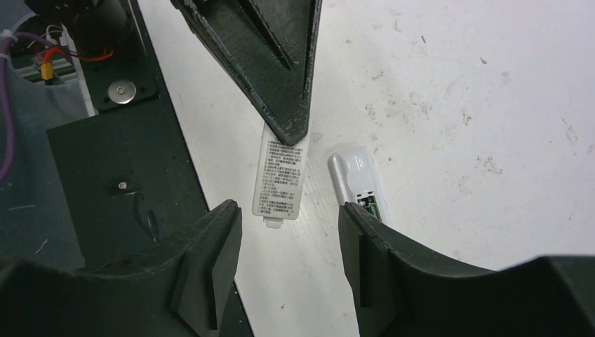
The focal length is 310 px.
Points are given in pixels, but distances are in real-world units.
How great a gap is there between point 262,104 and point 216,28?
3.8 centimetres

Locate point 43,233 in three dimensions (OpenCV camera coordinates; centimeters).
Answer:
(-25.7, 6.7, 30.7)

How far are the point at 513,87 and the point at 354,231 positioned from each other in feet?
1.46

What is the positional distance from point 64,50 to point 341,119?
12.91 inches

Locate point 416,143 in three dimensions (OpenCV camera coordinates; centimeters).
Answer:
(15.4, -3.1, 38.8)

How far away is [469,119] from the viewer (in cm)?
40.6

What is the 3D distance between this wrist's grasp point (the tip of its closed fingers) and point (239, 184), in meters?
0.21

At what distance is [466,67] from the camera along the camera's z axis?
424mm

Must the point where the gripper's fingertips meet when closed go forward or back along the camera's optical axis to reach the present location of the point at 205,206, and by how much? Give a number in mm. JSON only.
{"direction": "forward", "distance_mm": 188}

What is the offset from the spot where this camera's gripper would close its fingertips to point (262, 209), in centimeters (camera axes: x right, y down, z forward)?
(-1.3, 0.2, 0.2)

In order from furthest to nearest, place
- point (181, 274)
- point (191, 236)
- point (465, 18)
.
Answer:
1. point (465, 18)
2. point (191, 236)
3. point (181, 274)

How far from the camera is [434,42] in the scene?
1.394 ft

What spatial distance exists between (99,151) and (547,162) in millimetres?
563

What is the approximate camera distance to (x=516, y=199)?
391 mm

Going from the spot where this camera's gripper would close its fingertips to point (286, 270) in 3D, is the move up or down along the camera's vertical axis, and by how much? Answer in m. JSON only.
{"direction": "down", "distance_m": 0.094}

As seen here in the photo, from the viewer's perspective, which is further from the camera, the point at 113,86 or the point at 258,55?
the point at 113,86

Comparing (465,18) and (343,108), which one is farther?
(465,18)

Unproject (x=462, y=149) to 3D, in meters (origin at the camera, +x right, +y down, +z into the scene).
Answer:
(0.217, -0.025, 0.395)

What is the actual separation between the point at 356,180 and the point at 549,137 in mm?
300

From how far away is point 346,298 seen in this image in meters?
0.34

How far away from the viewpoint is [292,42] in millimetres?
141

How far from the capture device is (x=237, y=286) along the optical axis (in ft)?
1.06

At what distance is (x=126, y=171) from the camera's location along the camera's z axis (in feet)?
1.08

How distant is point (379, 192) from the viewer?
348mm

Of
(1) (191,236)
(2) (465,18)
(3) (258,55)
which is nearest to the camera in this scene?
(1) (191,236)

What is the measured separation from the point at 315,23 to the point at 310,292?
279 mm

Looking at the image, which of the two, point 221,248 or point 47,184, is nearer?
point 221,248
